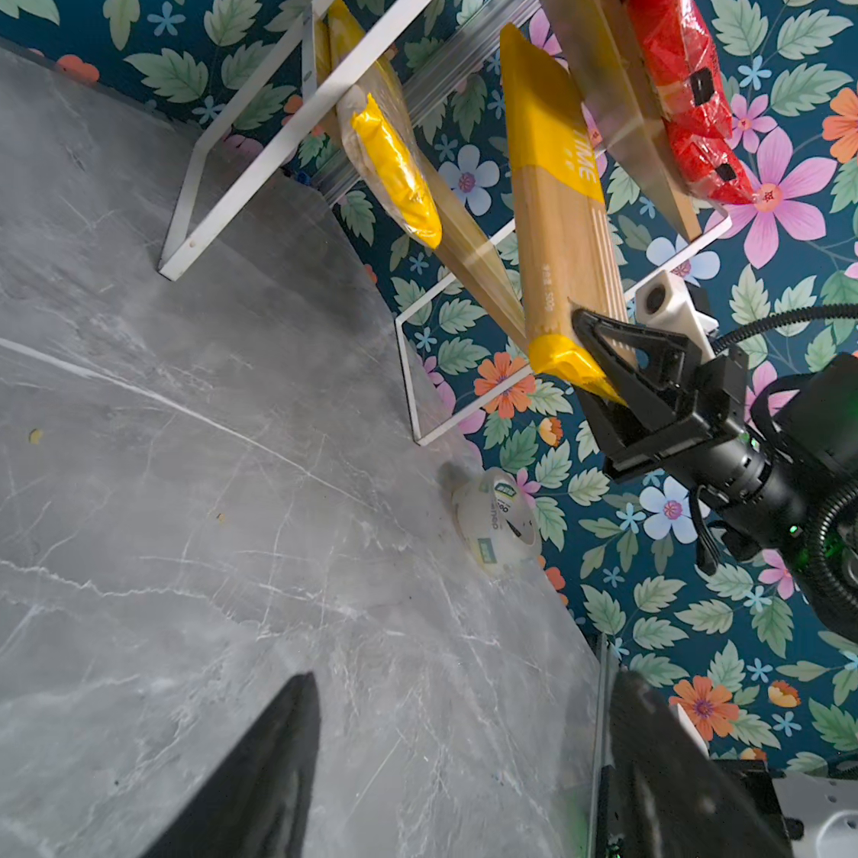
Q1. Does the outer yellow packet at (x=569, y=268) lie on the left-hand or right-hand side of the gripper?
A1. right

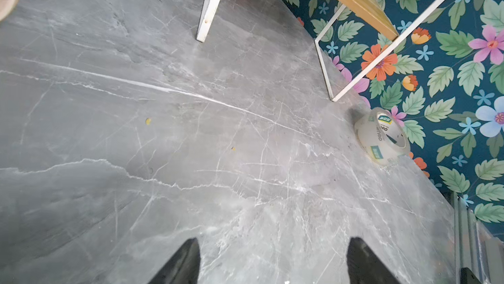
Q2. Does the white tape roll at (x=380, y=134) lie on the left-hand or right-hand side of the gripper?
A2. right

